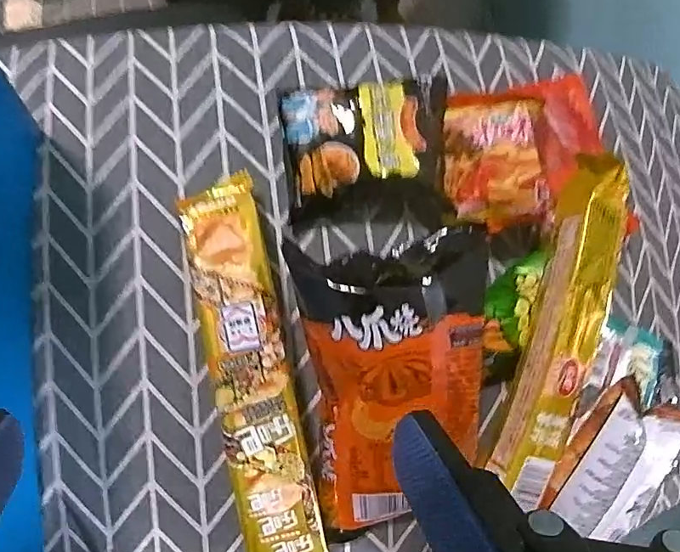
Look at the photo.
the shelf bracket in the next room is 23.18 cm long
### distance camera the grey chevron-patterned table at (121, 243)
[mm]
267

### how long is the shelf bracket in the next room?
the shelf bracket is 23.18 cm long.

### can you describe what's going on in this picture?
a bunch of colorful snack packets is spread out on a grey surface with a white chevron pattern. there are two long yellow-gold packs, an orange and black bag in the middle, and several other packets around them. dark gripper fingers poke in from the bottom, and something blue sits along the left edge.

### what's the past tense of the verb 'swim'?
the past tense of 'swim' is 'swam'.

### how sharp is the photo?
a bit soft and blurry

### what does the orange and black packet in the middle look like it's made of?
plastic

